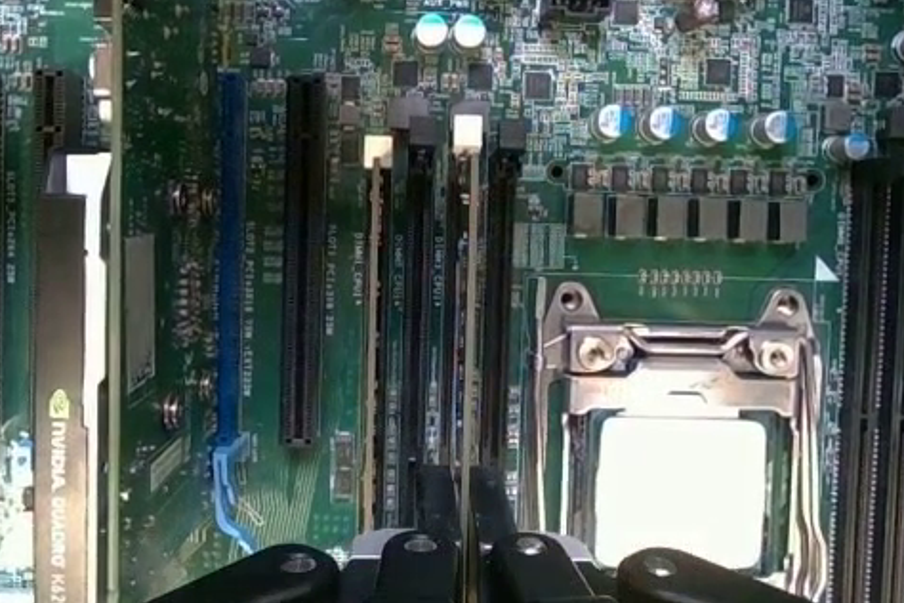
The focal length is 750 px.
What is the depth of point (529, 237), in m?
0.190
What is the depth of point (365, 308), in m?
0.190
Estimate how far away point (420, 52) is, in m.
0.188
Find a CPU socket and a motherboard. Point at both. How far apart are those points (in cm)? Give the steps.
CPU socket: at (679, 443), depth ≈ 18.6 cm
Motherboard: at (365, 23), depth ≈ 18.8 cm
Difference across the image ≈ 13.1 cm
Depth difference = 18.8 − 18.6 = 0.2 cm
Total distance = √(difference across the image² + depth difference²) = √(13.1² + 0.2²) = 13.1 cm
